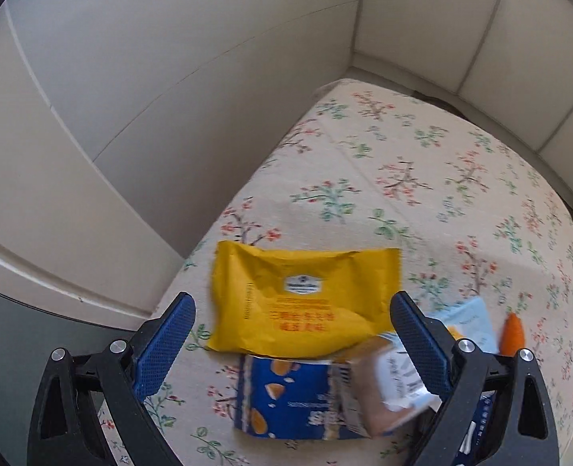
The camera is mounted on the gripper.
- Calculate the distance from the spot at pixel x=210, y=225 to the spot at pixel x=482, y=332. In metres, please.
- about 0.451 m
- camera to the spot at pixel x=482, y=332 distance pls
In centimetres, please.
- about 12.0 cm
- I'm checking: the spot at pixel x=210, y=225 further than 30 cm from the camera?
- yes
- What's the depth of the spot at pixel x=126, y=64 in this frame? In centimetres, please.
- about 15.2 cm
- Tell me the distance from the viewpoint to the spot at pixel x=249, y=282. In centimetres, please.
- about 15.7 cm
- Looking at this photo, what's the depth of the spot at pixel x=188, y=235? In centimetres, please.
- about 40.0 cm
